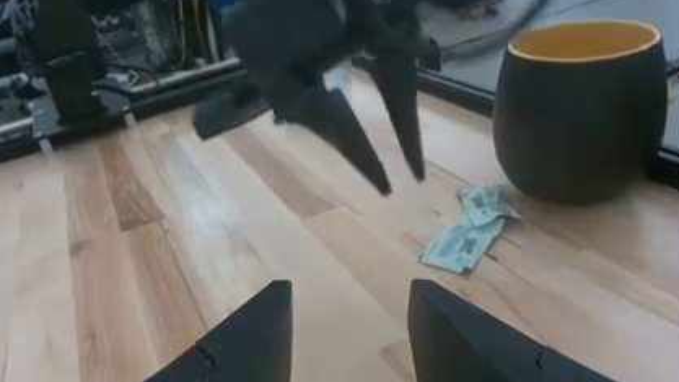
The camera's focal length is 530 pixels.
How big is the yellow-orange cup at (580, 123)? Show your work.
Real size ≈ 13.0 cm
Opposite edges: (580, 21), (580, 205)
Size in pixels = 205 - 21 = 184 px
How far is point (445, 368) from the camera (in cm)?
8.6
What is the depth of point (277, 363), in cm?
8.3
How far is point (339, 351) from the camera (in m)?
0.29
